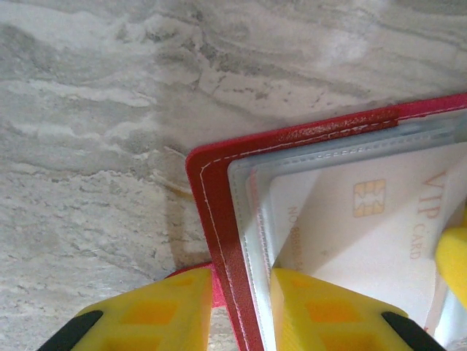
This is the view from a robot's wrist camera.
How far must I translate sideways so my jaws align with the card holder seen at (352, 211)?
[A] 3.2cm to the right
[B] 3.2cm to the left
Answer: A
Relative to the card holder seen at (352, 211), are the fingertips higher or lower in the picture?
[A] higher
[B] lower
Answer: B
